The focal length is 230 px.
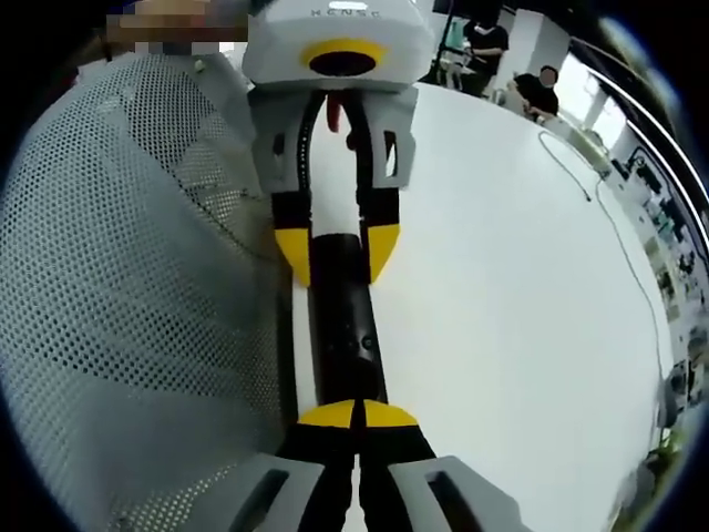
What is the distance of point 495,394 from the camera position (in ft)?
0.473

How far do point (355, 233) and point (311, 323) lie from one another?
8.5 cm

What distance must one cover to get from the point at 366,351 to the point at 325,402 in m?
0.042

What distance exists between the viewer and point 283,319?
167 millimetres

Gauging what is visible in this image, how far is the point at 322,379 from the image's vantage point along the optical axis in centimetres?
14.0

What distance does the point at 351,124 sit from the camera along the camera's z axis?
11.3 cm

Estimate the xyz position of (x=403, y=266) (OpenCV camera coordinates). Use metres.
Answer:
(0.039, -0.016, 0.186)

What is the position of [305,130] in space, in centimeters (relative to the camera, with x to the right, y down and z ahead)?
(-2.8, -8.8, 10.9)

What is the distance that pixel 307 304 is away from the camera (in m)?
0.167

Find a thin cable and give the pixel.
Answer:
(617, 234)

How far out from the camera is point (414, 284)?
17.9 cm

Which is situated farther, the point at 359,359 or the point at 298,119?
the point at 359,359

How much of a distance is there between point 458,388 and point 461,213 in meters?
0.173

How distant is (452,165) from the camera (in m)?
0.263

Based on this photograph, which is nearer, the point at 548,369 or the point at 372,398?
the point at 372,398

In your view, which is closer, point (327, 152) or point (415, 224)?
point (415, 224)

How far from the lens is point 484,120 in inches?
15.44

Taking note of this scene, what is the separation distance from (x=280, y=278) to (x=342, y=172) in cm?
13.7
